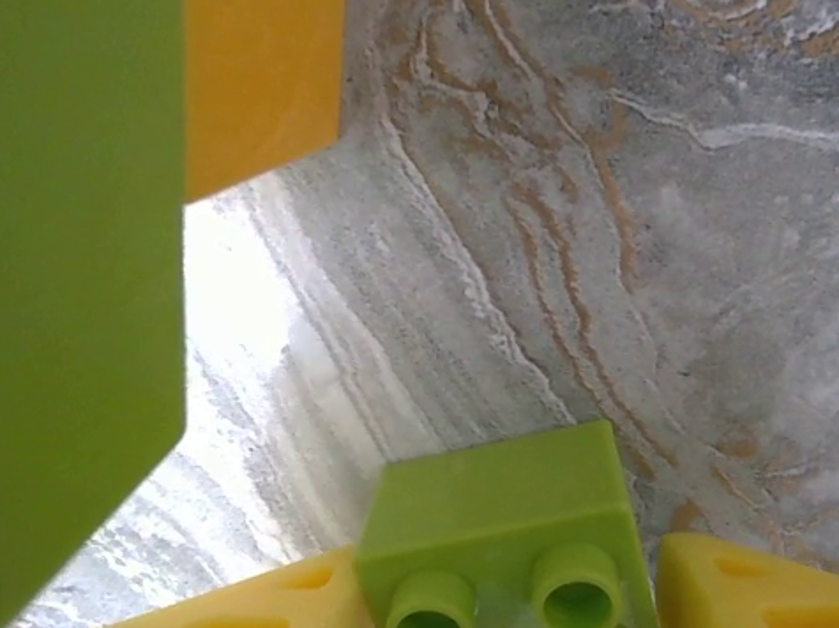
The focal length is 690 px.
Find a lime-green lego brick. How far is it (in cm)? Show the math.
Pixel: (476, 515)
Edge pixels: (374, 621), (643, 566)
Apparent size = √((643 − 374)² + (621 − 566)²) = 275 px
Physical size ≈ 3.0 cm
Distance from the camera = focal length × physical size / apparent size = 690 × 3.0 / 275 = 7.5 cm
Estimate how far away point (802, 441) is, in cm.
9.2
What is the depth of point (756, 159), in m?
0.080
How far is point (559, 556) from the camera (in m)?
0.072
